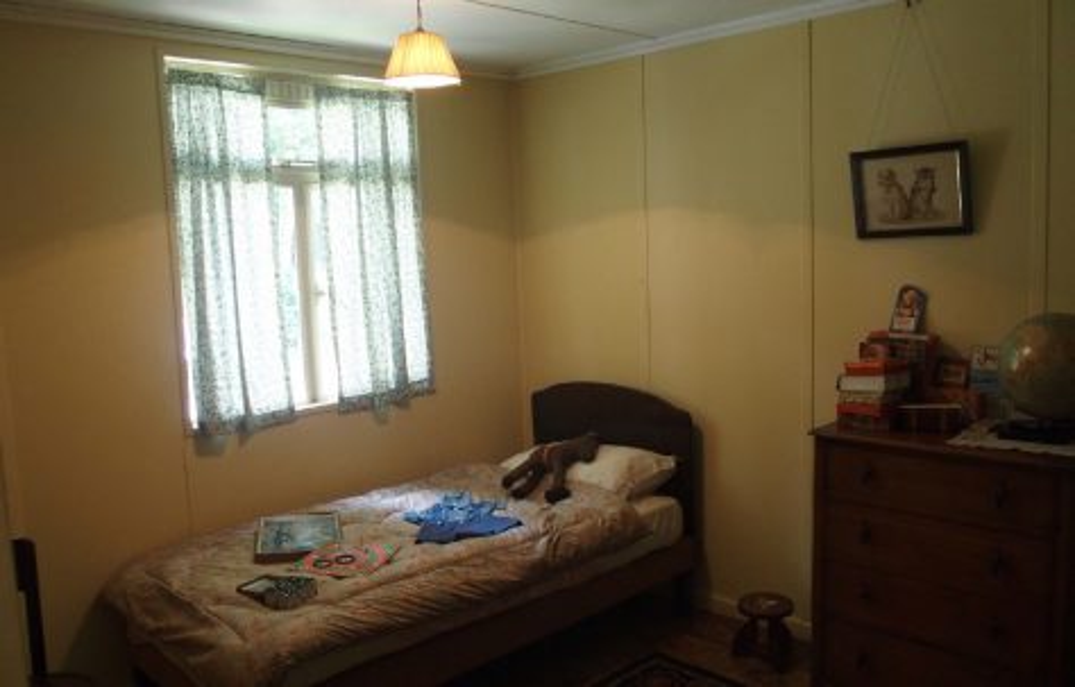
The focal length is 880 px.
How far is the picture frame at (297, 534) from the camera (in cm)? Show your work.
Endpoints: (254, 540), (341, 532)
True span: about 31.6 cm
Span in the image = sqrt((341 - 254)^2 + (540 - 532)^2) = 87 px
Depth = focal length * true span / span in the image = 880 * 31.6 / 87 = 319.6 cm
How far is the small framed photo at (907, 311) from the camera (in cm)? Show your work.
Endpoints: (907, 283), (907, 333)
True span: about 17.3 cm
Span in the image = 333 - 283 = 50 px
Depth = focal length * true span / span in the image = 880 * 17.3 / 50 = 304.5 cm
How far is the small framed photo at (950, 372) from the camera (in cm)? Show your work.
Endpoints: (935, 372), (970, 372)
True span: about 11.7 cm
Span in the image = 970 - 935 = 35 px
Depth = focal length * true span / span in the image = 880 * 11.7 / 35 = 294.2 cm
